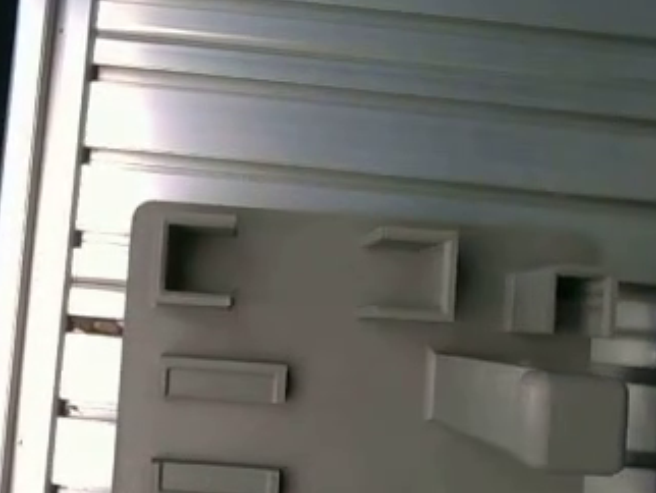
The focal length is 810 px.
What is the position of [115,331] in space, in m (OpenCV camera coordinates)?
(-0.100, 0.040, 0.368)

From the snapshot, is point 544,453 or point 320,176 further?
point 320,176

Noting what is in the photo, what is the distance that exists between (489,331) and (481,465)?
2.45 inches

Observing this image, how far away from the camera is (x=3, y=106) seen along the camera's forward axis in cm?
117.8

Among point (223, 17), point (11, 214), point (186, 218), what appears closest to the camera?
point (186, 218)

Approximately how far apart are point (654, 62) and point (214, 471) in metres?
0.286

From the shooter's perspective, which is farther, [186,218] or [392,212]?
[392,212]

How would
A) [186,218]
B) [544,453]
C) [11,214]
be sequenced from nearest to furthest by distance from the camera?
[544,453] → [186,218] → [11,214]

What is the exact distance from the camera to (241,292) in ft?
1.216

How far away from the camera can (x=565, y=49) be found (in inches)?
16.13

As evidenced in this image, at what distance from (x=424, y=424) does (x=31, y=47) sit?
256 mm

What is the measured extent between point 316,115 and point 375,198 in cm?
4.9

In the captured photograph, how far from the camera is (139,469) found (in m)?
0.357

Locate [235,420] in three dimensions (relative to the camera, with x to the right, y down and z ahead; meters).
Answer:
(-0.043, 0.080, 0.365)

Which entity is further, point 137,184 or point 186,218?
point 137,184

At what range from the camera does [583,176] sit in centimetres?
40.5

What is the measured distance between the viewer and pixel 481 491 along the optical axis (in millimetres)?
380

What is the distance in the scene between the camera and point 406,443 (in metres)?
0.376

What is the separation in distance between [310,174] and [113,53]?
110 millimetres

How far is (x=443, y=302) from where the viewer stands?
345mm

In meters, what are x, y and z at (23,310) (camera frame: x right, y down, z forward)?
(-0.143, 0.030, 0.365)

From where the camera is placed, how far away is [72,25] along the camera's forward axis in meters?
0.377

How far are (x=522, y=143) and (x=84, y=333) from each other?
8.94 inches
